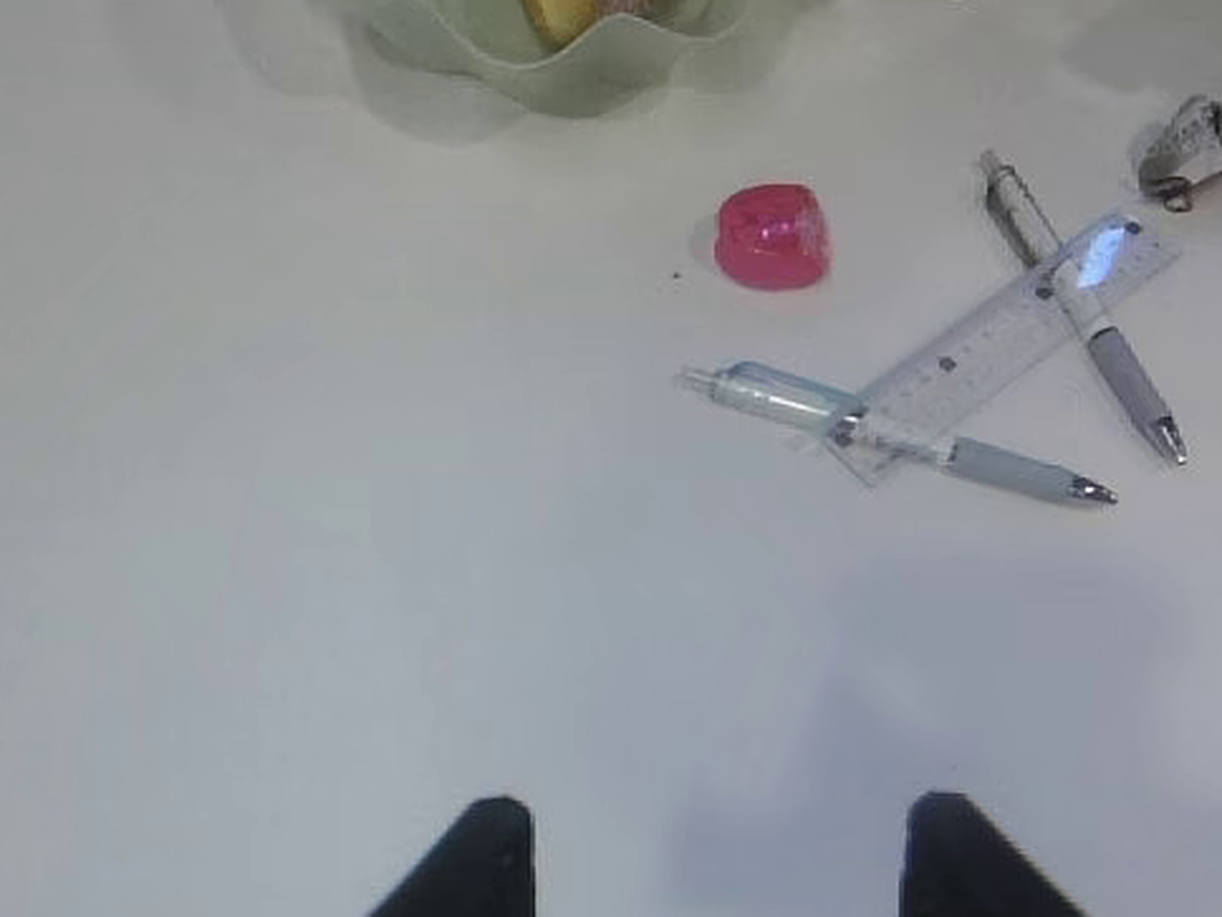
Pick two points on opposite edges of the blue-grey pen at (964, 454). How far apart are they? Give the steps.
Physical size ≈ 14.8 cm
Endpoints: (692, 369), (1114, 501)
Size in pixels = √((1114 - 692)² + (501 - 369)²) = 442 px
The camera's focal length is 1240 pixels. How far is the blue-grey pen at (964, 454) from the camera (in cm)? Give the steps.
Depth = focal length · physical size / size in pixels = 1240 · 14.8 / 442 = 41.5 cm
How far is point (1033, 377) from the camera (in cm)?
43.8
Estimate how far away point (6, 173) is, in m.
0.461
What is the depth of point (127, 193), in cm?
45.9
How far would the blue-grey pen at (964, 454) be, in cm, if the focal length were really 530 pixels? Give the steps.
Depth = focal length · physical size / size in pixels = 530 · 14.8 / 442 = 17.7 cm
